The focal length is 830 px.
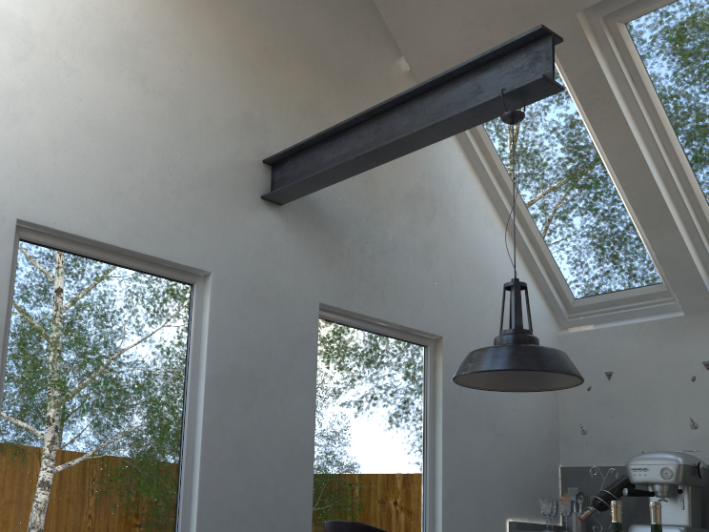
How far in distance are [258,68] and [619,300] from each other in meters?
2.79

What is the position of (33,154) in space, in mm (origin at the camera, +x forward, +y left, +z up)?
(3370, 1320, 472)

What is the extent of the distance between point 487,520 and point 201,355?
2179 millimetres

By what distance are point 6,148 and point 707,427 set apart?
4.07 m

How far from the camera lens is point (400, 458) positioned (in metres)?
4.68

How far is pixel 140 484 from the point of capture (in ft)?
11.5

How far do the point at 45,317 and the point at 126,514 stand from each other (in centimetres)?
92

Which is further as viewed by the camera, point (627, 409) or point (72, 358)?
point (627, 409)

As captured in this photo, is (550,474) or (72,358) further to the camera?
(550,474)

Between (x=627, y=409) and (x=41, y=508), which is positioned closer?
(x=41, y=508)

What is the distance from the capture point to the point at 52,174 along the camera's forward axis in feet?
11.2

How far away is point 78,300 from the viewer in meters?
3.47

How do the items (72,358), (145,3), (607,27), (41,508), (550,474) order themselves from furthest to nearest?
(550,474) > (607,27) > (145,3) > (72,358) > (41,508)

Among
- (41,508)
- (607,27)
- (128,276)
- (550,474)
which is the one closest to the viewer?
(41,508)

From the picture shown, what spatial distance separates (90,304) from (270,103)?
1.53 m

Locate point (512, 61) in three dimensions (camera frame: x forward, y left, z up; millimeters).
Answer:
(3381, -580, 754)

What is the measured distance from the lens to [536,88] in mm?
3253

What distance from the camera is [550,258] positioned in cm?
579

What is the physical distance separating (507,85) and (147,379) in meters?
1.91

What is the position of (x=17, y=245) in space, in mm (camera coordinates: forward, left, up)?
(3289, 1376, 96)

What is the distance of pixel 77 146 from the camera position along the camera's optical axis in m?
3.53

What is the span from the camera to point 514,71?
132 inches

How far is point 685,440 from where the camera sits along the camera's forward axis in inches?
202
